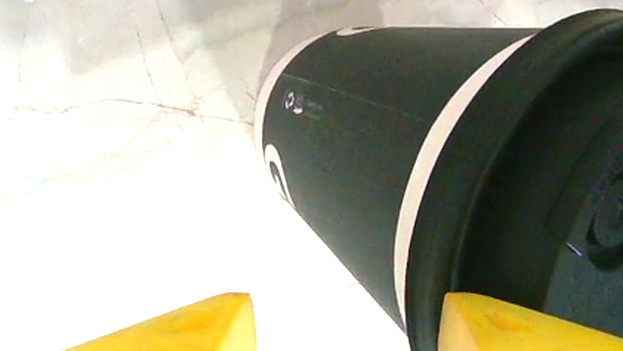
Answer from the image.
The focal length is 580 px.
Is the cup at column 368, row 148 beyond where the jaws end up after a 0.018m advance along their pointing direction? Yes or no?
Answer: yes
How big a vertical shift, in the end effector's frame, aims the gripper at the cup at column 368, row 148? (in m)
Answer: up: 0.011
